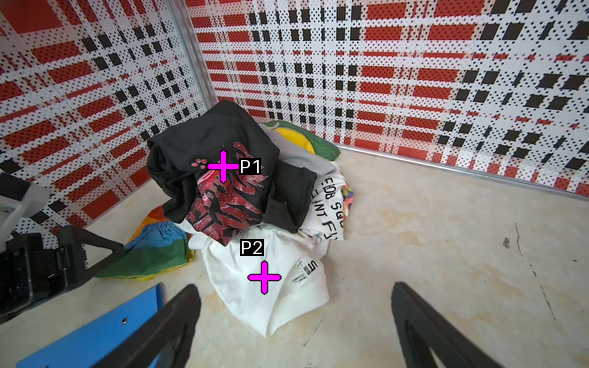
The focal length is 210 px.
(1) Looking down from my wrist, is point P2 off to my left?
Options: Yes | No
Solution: Yes
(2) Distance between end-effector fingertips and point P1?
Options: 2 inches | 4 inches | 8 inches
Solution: 8 inches
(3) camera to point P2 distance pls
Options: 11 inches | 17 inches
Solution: 11 inches
